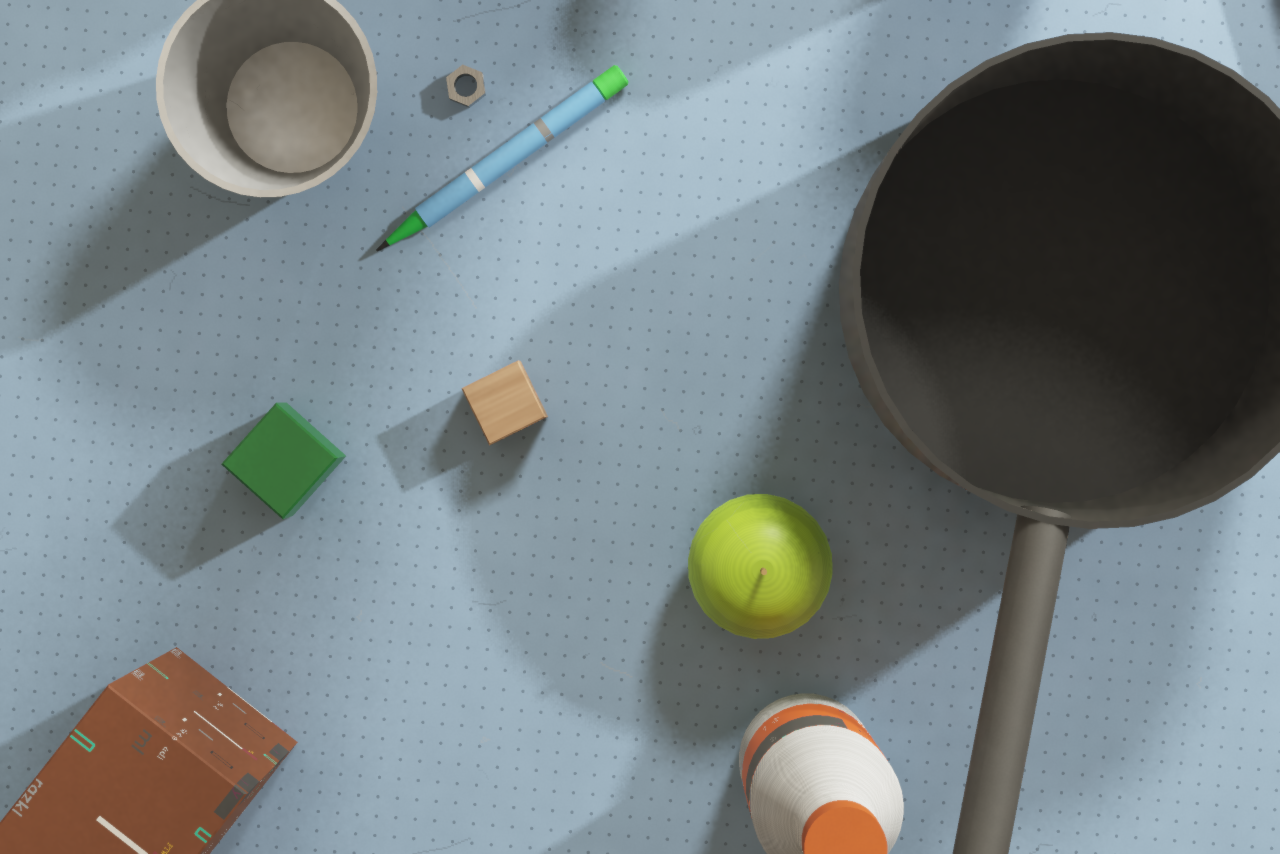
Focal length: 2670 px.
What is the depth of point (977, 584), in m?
1.192
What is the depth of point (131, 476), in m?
1.191
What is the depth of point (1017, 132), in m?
1.185
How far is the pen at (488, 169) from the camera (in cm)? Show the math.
True span ≈ 13.4 cm
Opposite edges: (376, 250), (622, 73)
Apparent span = √((622 - 376)² + (250 - 73)²) = 303 px
Distance = focal length · true span / apparent span = 2670 · 13.4 / 303 = 118.1 cm
